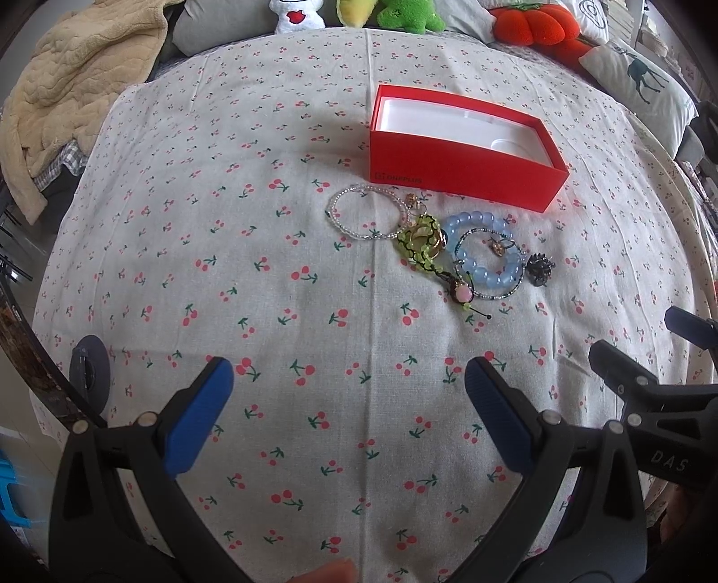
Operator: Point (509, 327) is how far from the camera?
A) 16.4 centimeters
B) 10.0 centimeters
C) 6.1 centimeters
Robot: A
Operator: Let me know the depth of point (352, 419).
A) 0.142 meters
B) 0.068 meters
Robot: A
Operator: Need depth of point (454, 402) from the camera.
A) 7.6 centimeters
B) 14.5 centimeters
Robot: B
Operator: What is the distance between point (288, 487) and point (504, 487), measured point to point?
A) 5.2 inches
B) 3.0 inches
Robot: A
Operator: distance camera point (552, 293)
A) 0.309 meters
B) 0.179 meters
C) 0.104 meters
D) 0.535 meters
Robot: B
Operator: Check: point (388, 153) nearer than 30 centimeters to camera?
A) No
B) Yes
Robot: B
